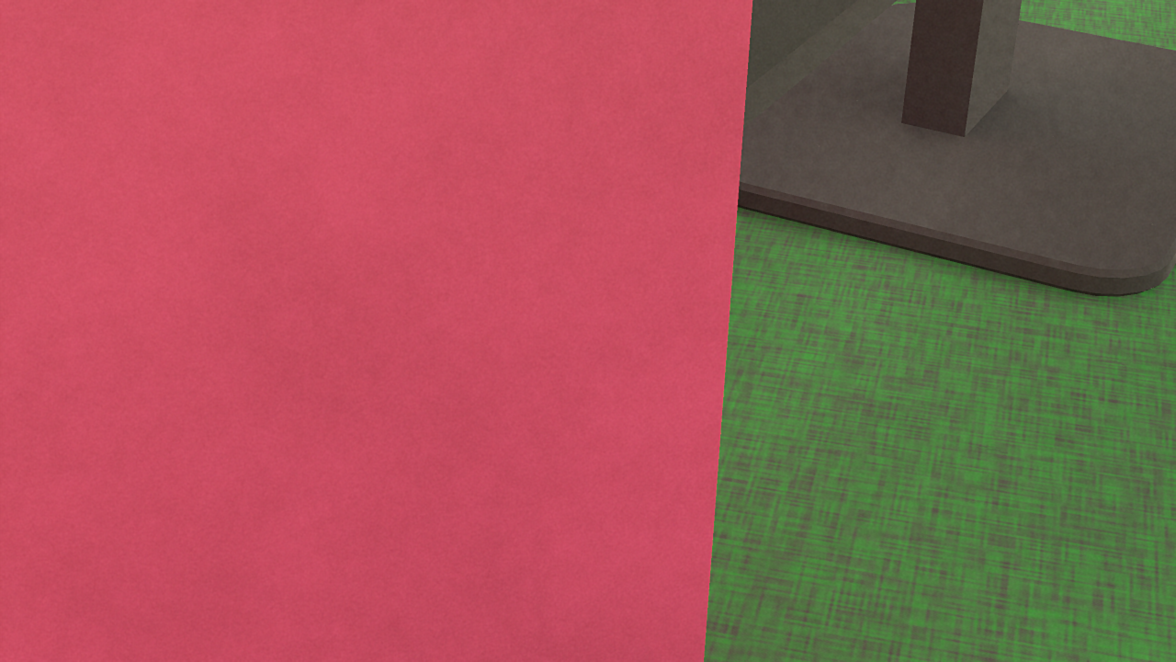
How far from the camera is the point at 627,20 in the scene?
0.267 m

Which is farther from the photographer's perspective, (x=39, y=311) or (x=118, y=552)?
(x=118, y=552)

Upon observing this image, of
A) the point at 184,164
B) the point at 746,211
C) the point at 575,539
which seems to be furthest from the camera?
the point at 746,211

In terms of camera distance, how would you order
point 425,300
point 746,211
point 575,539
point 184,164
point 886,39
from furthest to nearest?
point 886,39, point 746,211, point 575,539, point 425,300, point 184,164

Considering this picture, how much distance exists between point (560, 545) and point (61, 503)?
0.084m

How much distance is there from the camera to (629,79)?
0.272 m

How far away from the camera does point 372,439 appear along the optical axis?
0.287 meters

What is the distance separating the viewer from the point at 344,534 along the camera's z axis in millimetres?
294

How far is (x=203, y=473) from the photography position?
28.0 cm

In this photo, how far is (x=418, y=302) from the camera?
0.278 metres

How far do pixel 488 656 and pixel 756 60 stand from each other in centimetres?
18.7

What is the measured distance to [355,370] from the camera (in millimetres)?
280

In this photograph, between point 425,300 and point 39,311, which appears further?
point 425,300

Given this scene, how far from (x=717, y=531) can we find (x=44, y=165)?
26.7 centimetres

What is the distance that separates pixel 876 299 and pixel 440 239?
340 mm

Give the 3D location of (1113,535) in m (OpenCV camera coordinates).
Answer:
(0.139, 0.054, 0.484)

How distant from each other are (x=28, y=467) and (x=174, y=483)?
0.022 metres

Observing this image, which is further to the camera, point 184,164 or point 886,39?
point 886,39

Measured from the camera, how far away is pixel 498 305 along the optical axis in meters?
0.283

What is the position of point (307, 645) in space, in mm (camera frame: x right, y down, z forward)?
(-47, 52, 303)

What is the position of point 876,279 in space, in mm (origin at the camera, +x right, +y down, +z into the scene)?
(96, -17, 606)

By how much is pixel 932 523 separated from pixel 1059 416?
2.82 inches

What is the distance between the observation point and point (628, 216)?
283mm
